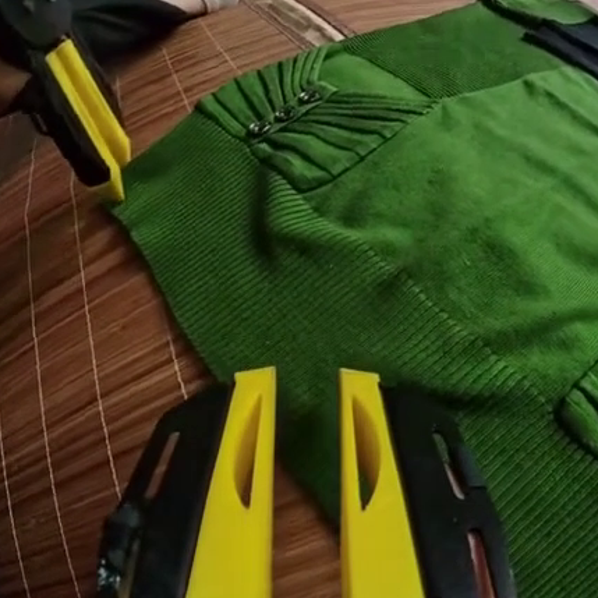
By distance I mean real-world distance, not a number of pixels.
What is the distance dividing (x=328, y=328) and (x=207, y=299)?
3.03 inches

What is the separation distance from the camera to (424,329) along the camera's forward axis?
0.612ft

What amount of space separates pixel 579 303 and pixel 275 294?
0.169 m

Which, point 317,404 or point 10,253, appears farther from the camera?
point 10,253

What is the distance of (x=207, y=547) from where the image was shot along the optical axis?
2.41 inches

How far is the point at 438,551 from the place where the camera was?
0.058 metres

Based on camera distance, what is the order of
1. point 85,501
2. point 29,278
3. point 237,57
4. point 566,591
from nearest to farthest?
point 566,591 → point 85,501 → point 29,278 → point 237,57

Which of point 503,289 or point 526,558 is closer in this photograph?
point 526,558

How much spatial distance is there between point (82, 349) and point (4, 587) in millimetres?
183

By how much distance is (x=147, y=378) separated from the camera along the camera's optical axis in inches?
8.62

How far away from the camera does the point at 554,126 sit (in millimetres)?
266

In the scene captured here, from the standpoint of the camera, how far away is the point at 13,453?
8.67 inches

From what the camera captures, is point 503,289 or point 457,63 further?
point 457,63

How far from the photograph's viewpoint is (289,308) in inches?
8.34

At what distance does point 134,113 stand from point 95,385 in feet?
0.923

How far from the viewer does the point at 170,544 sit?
61mm

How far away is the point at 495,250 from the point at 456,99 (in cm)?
15.9

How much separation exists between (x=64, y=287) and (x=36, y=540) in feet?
0.601

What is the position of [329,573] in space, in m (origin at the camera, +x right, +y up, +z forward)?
(0.014, -0.125, 0.150)

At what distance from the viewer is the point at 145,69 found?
41.6 centimetres

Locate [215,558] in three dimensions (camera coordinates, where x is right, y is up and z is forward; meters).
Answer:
(-0.016, -0.046, 0.059)

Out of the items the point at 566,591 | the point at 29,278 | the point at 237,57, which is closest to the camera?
the point at 566,591

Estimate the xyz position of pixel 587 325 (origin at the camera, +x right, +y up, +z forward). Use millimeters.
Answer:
(153, -6, 175)
